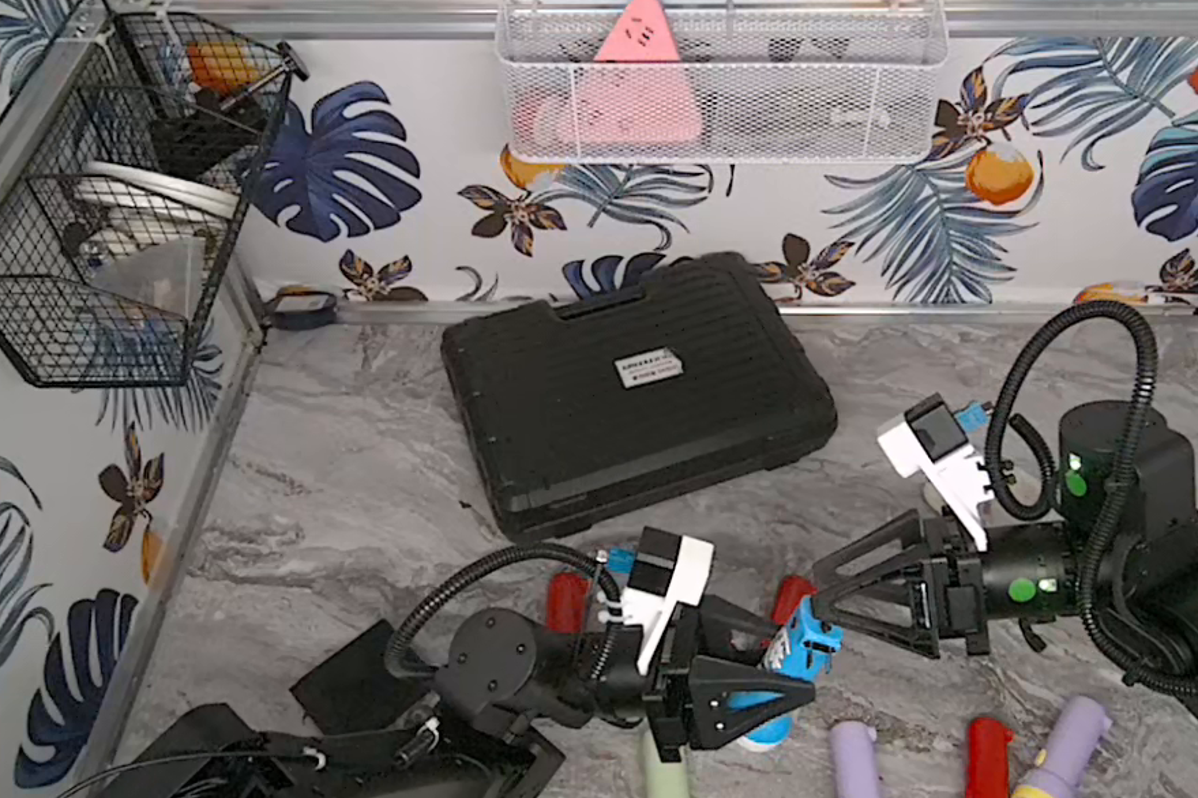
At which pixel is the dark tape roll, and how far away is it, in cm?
(304, 308), 123.8 cm
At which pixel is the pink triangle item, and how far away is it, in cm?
(637, 93), 91.2 cm
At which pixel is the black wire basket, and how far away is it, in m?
(86, 245), 0.853 m
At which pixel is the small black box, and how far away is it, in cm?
(334, 688), 91.3 cm
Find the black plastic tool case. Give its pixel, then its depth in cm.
(584, 406), 106.8 cm
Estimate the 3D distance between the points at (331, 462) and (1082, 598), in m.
0.81
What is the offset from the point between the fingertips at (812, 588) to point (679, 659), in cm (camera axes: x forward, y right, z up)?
-1.5, -8.6, -4.2
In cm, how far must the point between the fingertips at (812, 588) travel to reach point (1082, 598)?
16.4
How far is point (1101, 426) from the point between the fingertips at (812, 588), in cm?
20.1
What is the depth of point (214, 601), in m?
1.00
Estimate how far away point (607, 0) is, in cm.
95.5
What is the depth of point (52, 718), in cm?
89.7
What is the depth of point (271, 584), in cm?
100.5
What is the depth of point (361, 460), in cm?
111.3
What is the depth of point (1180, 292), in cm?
128.6
